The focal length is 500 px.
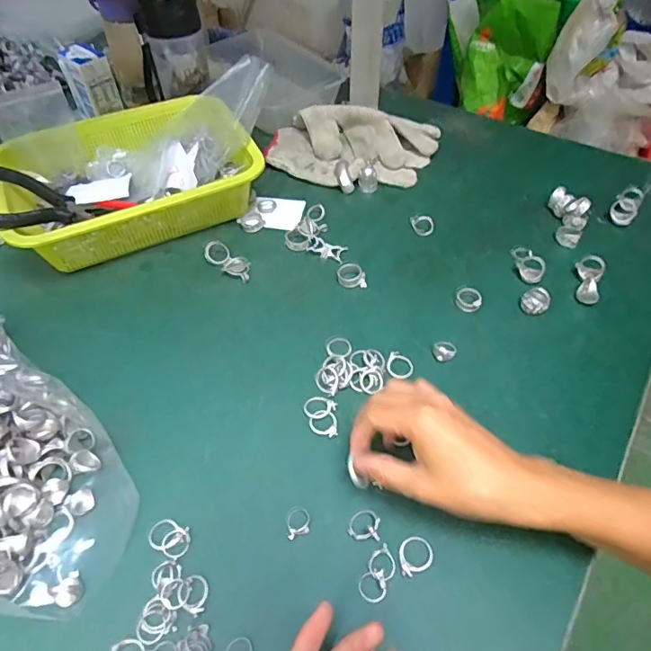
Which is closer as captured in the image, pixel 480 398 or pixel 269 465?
pixel 269 465

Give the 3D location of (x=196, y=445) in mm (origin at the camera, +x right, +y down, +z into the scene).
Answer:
(-105, 98, 410)

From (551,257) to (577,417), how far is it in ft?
0.634

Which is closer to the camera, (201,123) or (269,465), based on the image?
(269,465)

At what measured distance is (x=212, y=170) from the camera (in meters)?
0.563

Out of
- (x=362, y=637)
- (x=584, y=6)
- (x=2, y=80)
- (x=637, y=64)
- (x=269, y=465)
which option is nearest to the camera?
(x=362, y=637)

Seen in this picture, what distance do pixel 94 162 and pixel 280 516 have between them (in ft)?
1.565

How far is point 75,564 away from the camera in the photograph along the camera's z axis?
0.356 m

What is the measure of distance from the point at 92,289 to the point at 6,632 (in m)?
0.302

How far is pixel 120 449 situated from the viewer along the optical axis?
407 millimetres

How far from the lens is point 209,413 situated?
1.404 ft

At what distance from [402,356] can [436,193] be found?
249 millimetres

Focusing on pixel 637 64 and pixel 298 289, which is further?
pixel 637 64

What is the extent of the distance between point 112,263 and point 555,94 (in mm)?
1333

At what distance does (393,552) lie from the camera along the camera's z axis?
35.2 centimetres

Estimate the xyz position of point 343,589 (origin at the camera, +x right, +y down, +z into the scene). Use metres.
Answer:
(0.013, 0.179, 0.341)

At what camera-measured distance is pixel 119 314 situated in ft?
1.619

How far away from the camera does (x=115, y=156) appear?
1.992 ft

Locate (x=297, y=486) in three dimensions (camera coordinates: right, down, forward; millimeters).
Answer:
(-22, 123, 385)

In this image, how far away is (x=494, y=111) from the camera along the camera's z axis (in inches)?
59.54

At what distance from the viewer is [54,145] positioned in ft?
1.910

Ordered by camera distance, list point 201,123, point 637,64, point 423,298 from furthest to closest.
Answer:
point 637,64
point 201,123
point 423,298

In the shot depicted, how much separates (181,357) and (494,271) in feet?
1.077
